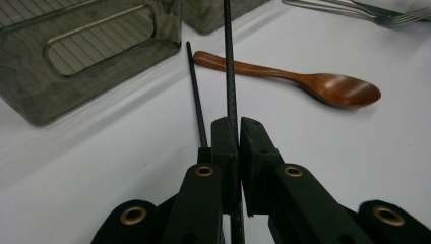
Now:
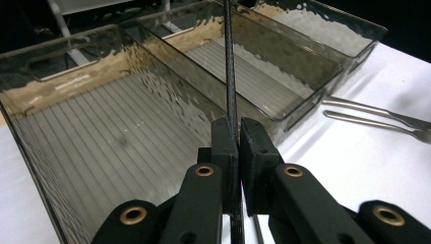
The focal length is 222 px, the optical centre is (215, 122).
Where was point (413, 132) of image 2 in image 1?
[373, 18]
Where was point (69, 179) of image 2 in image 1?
out of view
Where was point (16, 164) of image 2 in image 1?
out of view
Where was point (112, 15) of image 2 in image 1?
out of view
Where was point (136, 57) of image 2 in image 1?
out of view
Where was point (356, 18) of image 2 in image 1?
out of view
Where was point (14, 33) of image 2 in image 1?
out of view
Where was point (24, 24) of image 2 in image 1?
out of view
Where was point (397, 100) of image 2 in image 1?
out of view
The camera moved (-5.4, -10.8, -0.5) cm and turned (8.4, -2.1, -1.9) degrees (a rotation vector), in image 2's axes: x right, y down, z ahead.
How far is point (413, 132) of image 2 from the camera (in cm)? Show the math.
In image 1: (373, 18)
Lens distortion: small
Without the rotation = (373, 18) rotated by (-8.4, 2.1, 1.9) degrees = (379, 58)
Shift in y = 58 - 132 = -74 px
Pixels from centre = 58 - 122 = -64 px
Depth = (focal length × move down - pixels from centre × move ahead) / shift = (222 × (-10.8) - (-64) × (-0.5)) / (-74) = (-2397.6 - 32) / (-74) = -2429.6 / (-74) = 32.8 cm
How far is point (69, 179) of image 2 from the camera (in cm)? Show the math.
In image 1: out of view, so can't triangulate
Depth by eye ≈ 23.3 cm
